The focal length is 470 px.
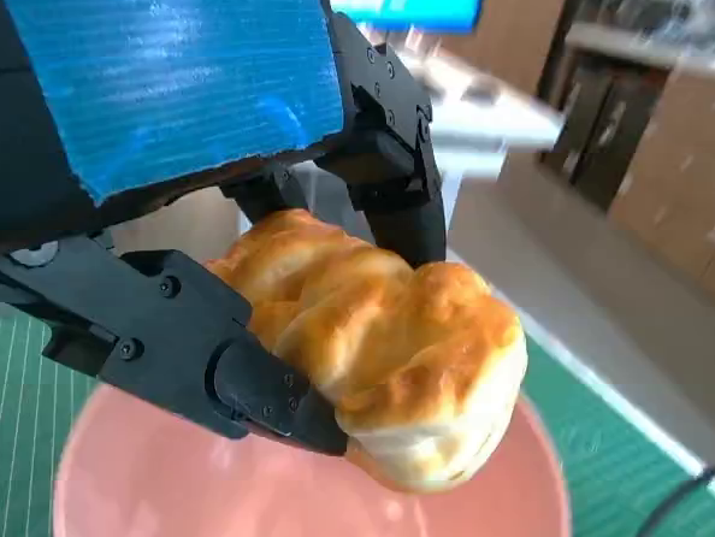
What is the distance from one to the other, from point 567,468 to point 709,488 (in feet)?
0.319

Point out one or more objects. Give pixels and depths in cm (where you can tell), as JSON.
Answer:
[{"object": "bread", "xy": [386, 342]}, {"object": "bowl", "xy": [189, 499], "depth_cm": 21.4}]

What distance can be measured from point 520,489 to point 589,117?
3006mm

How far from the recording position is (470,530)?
216mm

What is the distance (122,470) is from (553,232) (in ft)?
8.128

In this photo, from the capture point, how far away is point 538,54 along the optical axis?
3.056 metres

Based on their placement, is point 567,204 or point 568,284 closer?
point 568,284

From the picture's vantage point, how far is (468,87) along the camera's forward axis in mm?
1204

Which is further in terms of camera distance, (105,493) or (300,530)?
(300,530)

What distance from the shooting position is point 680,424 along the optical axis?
4.484 ft

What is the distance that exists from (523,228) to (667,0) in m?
1.465

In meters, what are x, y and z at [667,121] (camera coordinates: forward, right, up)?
(2.253, 1.486, 0.707)

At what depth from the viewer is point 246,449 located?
248 mm

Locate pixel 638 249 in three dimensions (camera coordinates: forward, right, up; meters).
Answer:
(2.358, 1.410, 0.093)

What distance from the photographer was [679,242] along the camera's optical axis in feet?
7.091

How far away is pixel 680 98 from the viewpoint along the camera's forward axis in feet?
7.214

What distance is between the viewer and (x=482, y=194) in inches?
108.15

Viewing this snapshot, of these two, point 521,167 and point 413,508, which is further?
point 521,167
